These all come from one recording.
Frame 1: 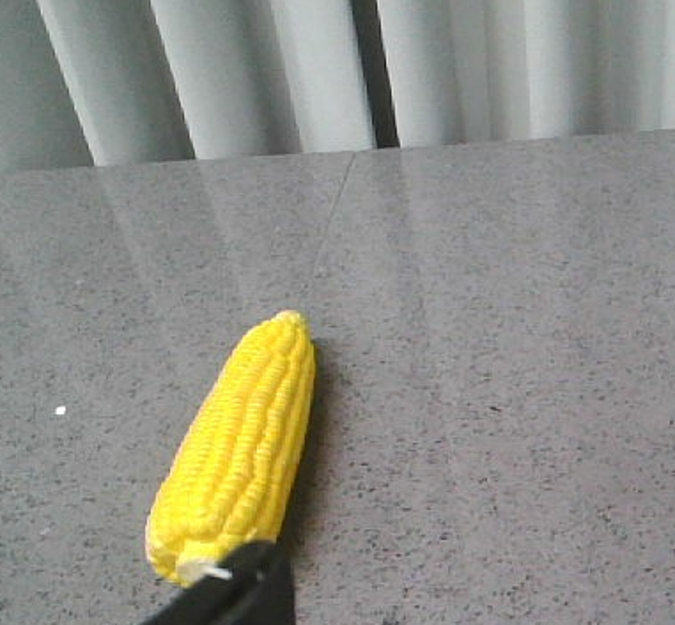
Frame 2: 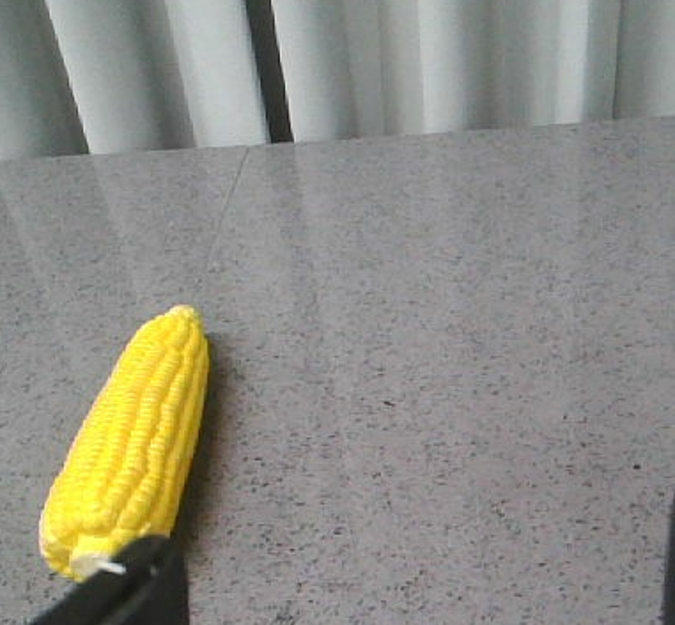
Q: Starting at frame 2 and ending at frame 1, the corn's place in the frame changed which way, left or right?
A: right
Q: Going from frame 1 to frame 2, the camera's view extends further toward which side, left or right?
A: right
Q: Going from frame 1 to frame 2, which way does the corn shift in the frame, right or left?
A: left
